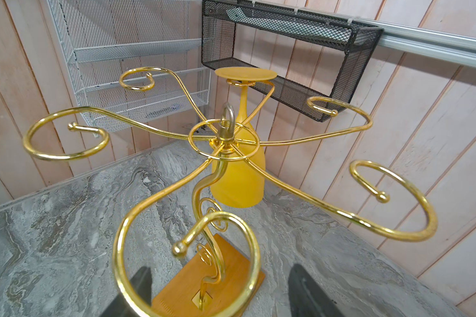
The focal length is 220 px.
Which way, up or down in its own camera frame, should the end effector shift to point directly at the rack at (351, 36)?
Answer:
up
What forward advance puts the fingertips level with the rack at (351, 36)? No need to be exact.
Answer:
11 in
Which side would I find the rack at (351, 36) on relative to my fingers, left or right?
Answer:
right
